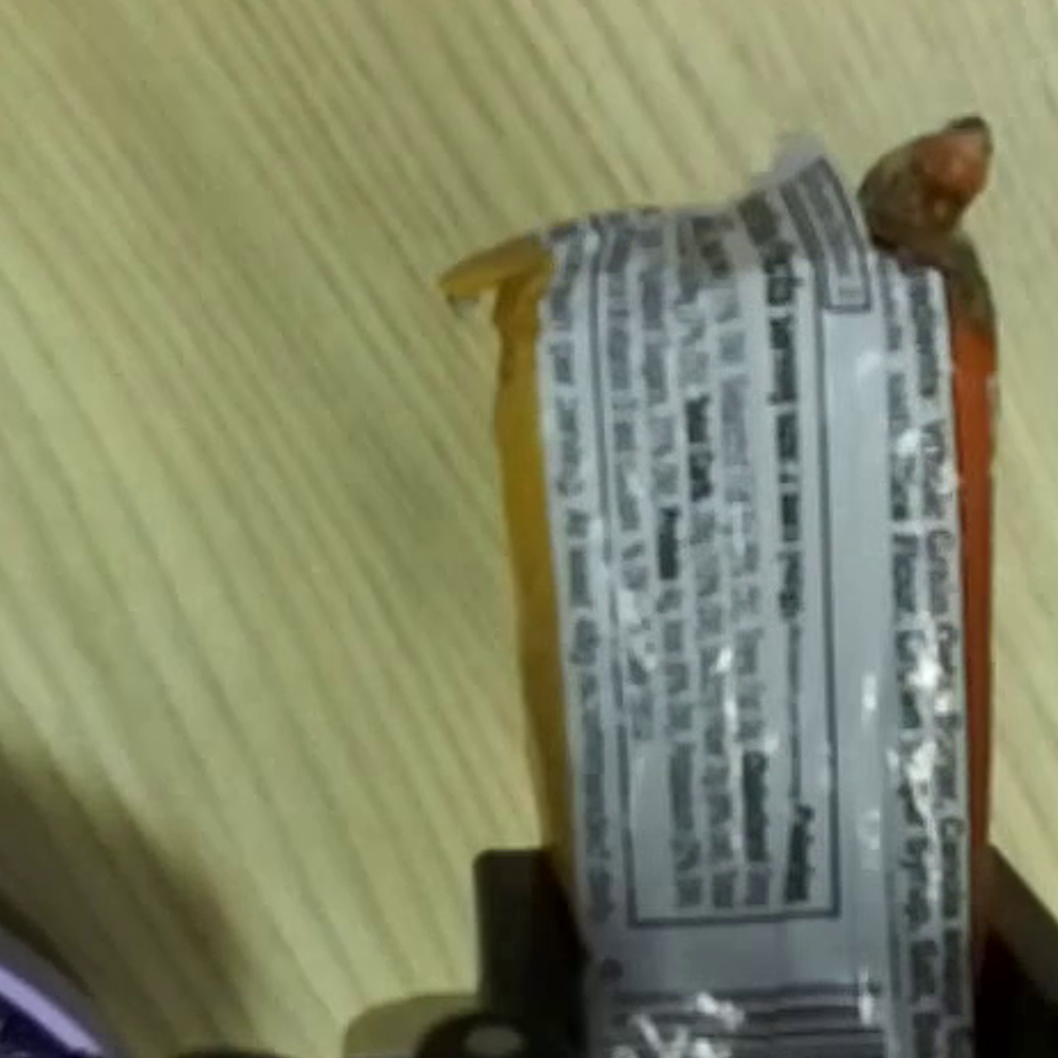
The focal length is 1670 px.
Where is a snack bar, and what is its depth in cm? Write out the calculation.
Location: (743, 610)
Edges: (542, 794), (985, 712)
Apparent size = √((985 − 542)² + (794 − 712)²) = 451 px
True size ≈ 3.9 cm
Distance = focal length × true size ÷ apparent size = 1670 × 3.9 ÷ 451 = 14.4 cm
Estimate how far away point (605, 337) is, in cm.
13.8
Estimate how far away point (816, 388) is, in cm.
13.6
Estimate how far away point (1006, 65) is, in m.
0.211
